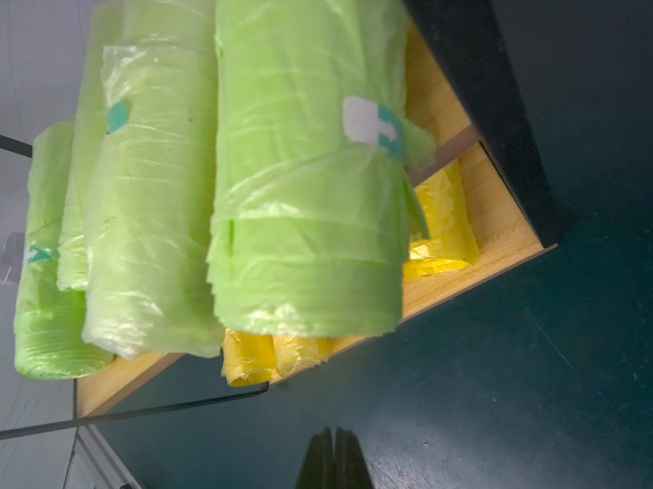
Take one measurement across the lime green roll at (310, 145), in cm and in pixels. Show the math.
True size ≈ 5.7 cm
Endpoints: (216, 142), (432, 149)
Apparent size = √((432 - 216)² + (149 - 142)²) = 216 px
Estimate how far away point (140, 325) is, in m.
0.11
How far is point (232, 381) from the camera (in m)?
0.34
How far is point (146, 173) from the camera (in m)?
0.12
